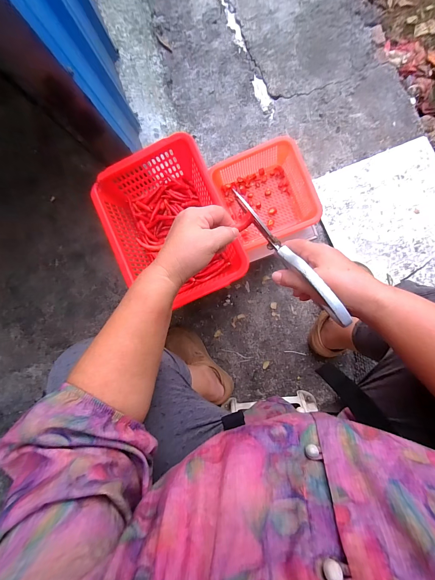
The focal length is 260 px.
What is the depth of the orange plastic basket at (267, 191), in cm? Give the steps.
Edge pixels: (248, 149), (290, 239)
Physical size ~ 19.4 cm
Size in the image = sqrt((290 - 248)**2 + (239 - 149)**2) = 99 px
Depth = focal length * physical size / size in the image = 260 * 19.4 / 99 = 50.9 cm
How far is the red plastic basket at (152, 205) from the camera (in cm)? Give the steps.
Edge pixels: (133, 154), (199, 299)
Physical size ~ 31.2 cm
Size in the image = sqrt((199 - 133)**2 + (299 - 154)**2) = 159 px
Depth = focal length * physical size / size in the image = 260 * 31.2 / 159 = 51.0 cm
